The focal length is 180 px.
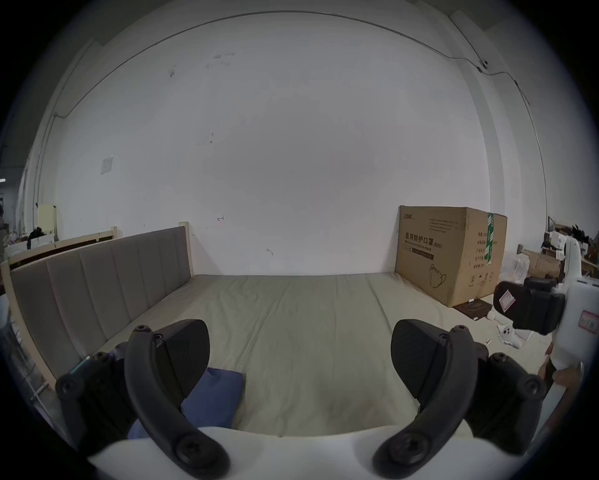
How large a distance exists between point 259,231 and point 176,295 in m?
0.645

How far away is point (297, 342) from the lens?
0.531 m

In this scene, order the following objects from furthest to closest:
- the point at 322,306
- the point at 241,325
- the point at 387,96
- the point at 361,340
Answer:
the point at 387,96
the point at 322,306
the point at 241,325
the point at 361,340

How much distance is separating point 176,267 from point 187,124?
103.4 centimetres

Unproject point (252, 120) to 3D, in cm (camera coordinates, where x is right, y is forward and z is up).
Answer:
(-31.8, 100.2, 81.3)

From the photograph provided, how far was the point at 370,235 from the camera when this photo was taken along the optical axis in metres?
1.179

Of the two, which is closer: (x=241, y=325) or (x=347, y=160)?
(x=241, y=325)

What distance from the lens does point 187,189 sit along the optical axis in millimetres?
1052

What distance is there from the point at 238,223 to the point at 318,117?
35.38 inches

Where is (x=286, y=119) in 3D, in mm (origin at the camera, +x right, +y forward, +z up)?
(-90, 1013, 812)

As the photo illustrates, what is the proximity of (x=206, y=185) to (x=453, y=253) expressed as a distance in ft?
4.917

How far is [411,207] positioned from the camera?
1.024 metres

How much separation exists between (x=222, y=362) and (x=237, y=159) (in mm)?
1106

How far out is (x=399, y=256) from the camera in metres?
1.165

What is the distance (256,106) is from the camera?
0.981 meters

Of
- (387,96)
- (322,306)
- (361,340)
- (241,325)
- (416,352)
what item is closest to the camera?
(416,352)

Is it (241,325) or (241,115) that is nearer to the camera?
(241,325)

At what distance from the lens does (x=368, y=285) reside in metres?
0.981

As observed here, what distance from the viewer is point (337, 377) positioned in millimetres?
375

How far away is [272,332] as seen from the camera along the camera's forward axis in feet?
1.913

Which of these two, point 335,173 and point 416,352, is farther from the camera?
point 335,173

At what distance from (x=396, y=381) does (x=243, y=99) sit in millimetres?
1653

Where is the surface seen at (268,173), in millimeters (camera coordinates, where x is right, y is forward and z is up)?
(-200, 1074, 429)
